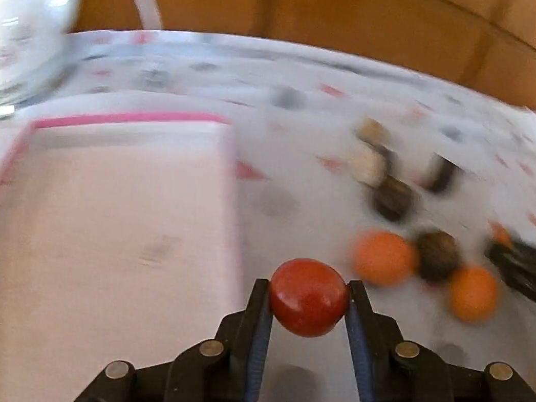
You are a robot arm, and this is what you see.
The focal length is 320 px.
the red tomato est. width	0.030 m
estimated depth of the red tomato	0.107 m
